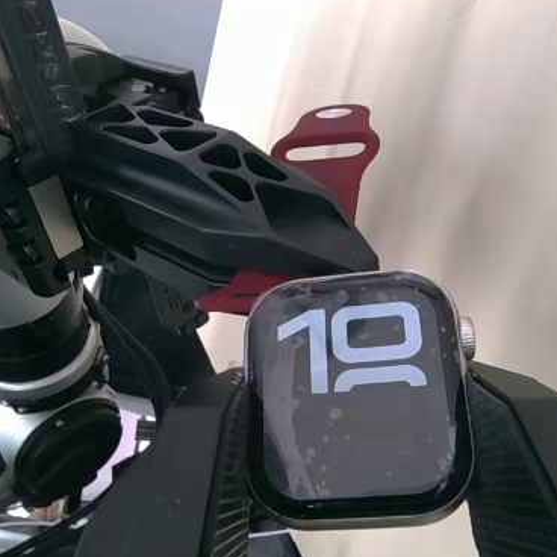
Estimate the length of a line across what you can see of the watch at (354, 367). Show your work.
Real size ≈ 4.0 cm
Endpoints: (350, 275), (363, 527)
Apparent size = √((363 − 350)² + (527 − 275)²) = 252 px
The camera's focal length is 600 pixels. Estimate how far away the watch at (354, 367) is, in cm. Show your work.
Depth = focal length × real size / apparent size = 600 × 4.0 / 252 = 9.5 cm
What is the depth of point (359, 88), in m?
0.27
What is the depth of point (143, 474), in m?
0.07
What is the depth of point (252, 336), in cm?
10.1
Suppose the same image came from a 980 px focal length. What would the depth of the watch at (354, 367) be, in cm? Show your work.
Depth = focal length × real size / apparent size = 980 × 4.0 / 252 = 15.6 cm
